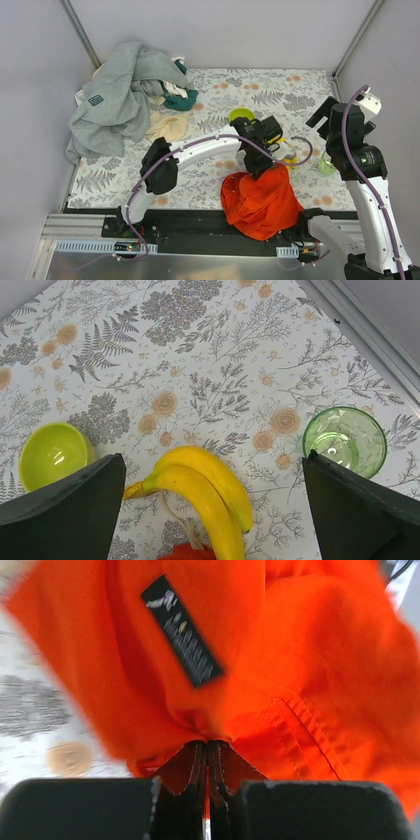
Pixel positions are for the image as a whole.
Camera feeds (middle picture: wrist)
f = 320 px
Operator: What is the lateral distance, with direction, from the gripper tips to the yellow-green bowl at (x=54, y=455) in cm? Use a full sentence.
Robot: The arm's lateral step to align the jaws with the yellow-green bowl at (x=54, y=455) is 24.2 cm to the left.
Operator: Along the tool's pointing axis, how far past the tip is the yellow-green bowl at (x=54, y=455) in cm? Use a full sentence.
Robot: The approach-axis offset between the TCP and the yellow-green bowl at (x=54, y=455) is 18.5 cm.
